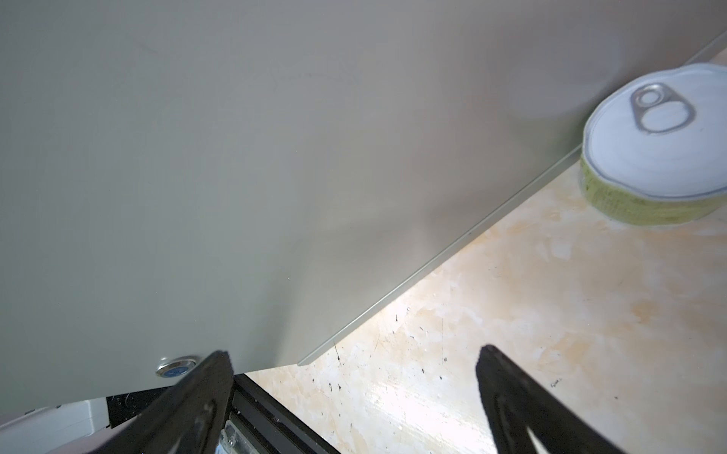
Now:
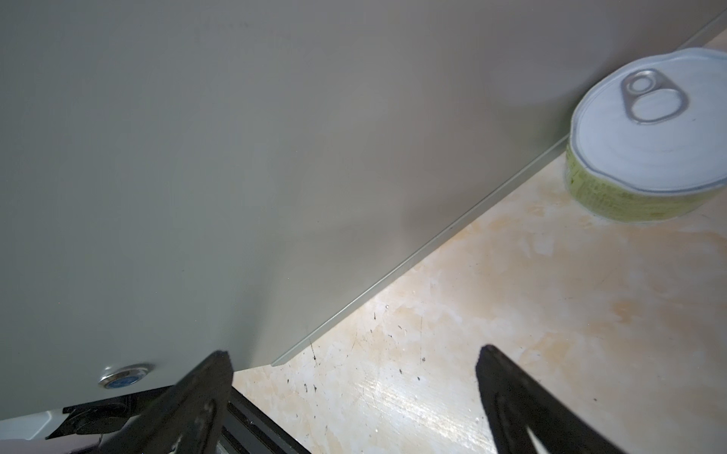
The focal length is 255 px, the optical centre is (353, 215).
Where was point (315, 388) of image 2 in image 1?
[339, 387]
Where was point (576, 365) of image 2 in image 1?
[597, 364]
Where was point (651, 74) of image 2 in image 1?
[659, 88]
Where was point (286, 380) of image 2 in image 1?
[311, 380]
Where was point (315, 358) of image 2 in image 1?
[339, 358]
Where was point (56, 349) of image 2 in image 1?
[131, 337]
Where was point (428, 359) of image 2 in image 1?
[449, 359]
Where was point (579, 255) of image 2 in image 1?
[596, 258]
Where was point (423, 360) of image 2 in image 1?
[444, 360]
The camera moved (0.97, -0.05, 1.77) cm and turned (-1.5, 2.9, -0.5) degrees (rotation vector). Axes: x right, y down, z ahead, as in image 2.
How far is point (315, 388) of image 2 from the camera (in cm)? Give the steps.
In image 1: (339, 387)
Lens distortion: small, but non-square pixels can throw off triangulation
Depth by eye ≈ 28.6 cm
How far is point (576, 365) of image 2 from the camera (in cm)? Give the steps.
In image 1: (597, 364)
Lens distortion: small, but non-square pixels can throw off triangulation
Depth by eye ≈ 17.1 cm
